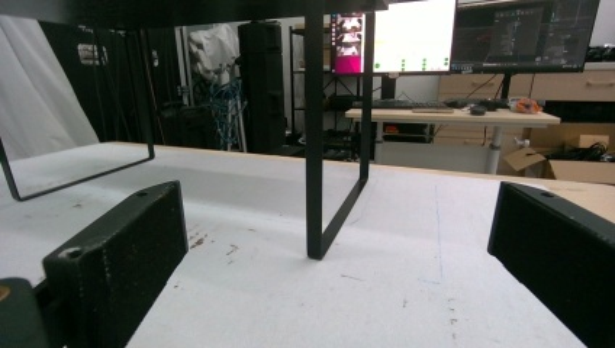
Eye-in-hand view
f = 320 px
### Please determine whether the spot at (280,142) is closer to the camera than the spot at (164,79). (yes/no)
no

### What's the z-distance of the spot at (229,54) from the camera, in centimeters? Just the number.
282

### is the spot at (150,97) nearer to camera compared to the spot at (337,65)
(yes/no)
yes

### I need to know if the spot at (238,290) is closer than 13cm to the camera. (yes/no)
no

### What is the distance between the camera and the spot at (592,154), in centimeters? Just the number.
183

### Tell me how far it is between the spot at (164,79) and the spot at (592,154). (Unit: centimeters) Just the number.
283

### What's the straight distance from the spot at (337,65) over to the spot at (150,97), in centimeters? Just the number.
94

